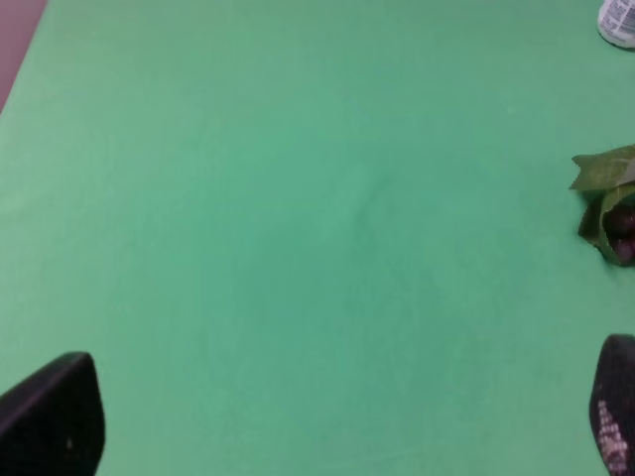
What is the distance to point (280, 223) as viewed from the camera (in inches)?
16.14

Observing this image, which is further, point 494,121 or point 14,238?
point 494,121

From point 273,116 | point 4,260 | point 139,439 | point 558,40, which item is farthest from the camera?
point 558,40

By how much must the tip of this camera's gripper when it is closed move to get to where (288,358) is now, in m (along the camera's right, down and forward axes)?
(-0.024, 0.040, 0.236)

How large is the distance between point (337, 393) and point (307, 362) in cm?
2.6

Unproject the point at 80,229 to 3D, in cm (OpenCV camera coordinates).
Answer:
(-16.2, -0.8, 40.7)

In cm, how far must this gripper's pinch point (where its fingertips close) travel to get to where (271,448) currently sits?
22.7

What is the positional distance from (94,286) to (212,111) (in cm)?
16.2

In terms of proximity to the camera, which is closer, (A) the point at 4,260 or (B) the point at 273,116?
(A) the point at 4,260

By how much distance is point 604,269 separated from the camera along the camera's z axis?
39.7 cm

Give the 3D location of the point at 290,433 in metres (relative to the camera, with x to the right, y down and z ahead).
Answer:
(-0.018, 0.107, 0.337)

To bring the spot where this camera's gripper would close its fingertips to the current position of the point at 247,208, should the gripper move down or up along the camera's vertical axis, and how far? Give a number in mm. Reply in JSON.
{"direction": "up", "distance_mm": 53}

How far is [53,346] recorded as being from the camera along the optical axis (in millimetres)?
363

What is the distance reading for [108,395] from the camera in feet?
1.140

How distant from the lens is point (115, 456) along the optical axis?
33.0 centimetres

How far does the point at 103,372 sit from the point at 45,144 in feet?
0.619

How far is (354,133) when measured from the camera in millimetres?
455

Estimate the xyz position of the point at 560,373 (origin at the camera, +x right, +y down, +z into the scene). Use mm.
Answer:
(140, 78, 359)

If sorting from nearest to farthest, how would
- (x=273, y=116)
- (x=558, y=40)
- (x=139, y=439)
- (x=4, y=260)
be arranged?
(x=139, y=439) < (x=4, y=260) < (x=273, y=116) < (x=558, y=40)

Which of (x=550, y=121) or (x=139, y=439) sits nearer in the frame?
(x=139, y=439)

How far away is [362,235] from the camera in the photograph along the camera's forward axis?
0.406m

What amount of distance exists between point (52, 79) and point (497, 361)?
15.47 inches

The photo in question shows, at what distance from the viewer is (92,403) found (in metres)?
0.121

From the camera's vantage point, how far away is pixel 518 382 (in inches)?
13.99

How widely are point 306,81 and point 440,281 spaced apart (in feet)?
0.657

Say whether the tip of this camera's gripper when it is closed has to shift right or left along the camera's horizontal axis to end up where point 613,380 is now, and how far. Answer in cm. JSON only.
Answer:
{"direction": "right", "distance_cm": 5.1}

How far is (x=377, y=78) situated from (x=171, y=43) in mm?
174
